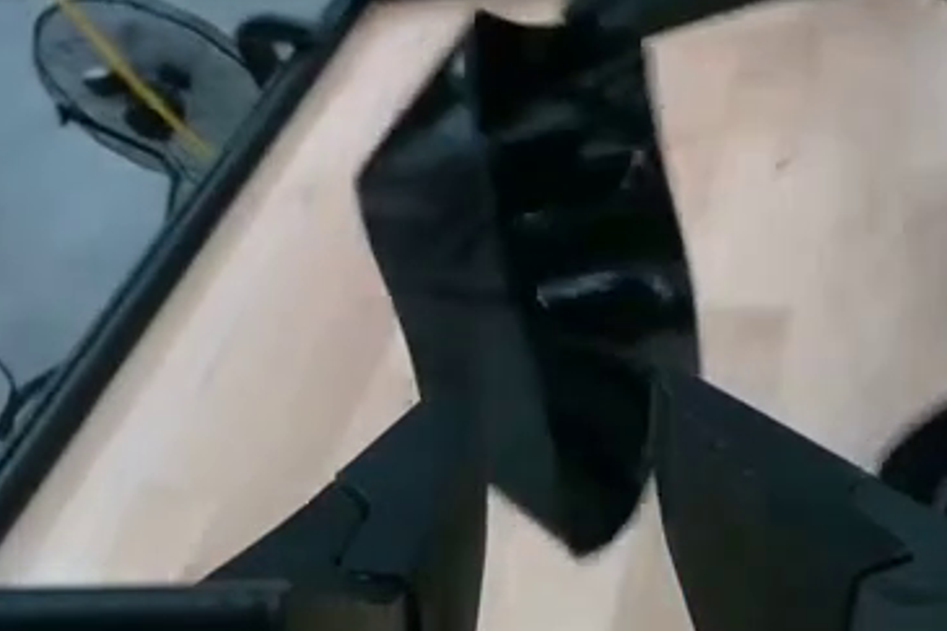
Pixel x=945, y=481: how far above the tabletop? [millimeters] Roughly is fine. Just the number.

28

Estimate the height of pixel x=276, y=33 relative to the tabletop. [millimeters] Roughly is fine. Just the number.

22

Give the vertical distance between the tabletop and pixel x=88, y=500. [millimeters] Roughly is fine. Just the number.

0

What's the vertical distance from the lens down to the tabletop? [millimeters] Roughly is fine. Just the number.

311

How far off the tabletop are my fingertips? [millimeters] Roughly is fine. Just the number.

219

